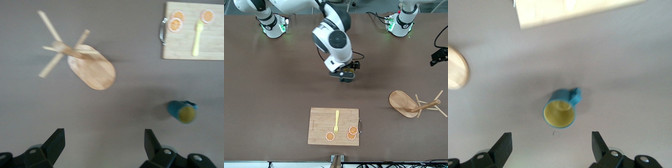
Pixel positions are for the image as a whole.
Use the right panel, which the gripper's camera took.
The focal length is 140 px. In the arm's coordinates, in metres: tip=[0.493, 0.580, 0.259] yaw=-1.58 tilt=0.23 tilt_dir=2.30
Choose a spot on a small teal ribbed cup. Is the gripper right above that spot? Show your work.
Small teal ribbed cup: at (561, 111)
Going straight down, the gripper lands at: (570, 82)
Offset right in the image: about -0.024 m
Offset up in the image: about -0.081 m
Image right, in the arm's axes = (cos(yaw), sin(yaw)) = (cos(-1.58), sin(-1.58)) = (-0.009, -1.000)
Image up, in the arm's axes = (-sin(yaw), cos(yaw)) = (1.000, -0.009)
Move = offset right * image right + offset up * image up = -0.024 * (-0.009, -1.000) + (-0.081) * (1.000, -0.009) = (-0.081, 0.025) m
Goal = tip + move = (0.493, 0.580) + (-0.081, 0.025) = (0.412, 0.605) m
Length of the move = sqrt((-0.081)^2 + 0.025^2) = 0.085 m
Lined up (within 0.02 m)? 0.085 >= 0.02, so no
